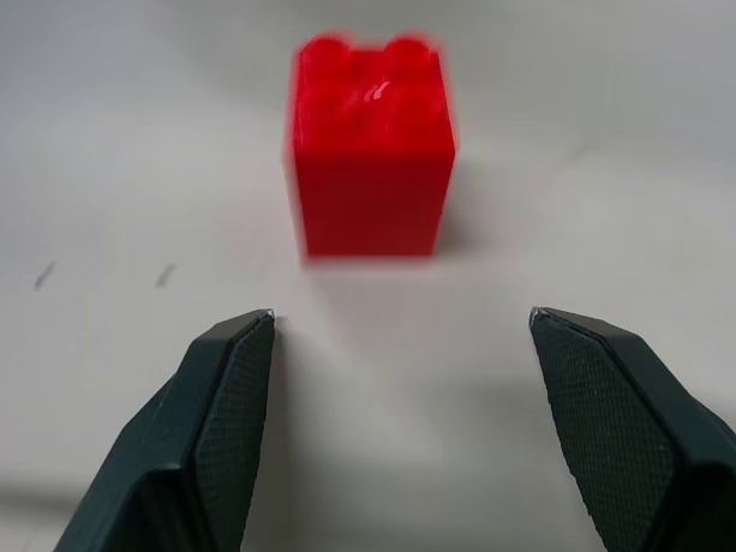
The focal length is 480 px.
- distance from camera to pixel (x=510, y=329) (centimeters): 10.5
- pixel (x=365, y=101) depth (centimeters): 8.8
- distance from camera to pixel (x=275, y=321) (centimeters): 10.6
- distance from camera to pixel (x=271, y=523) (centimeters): 8.4
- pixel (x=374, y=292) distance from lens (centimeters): 11.0
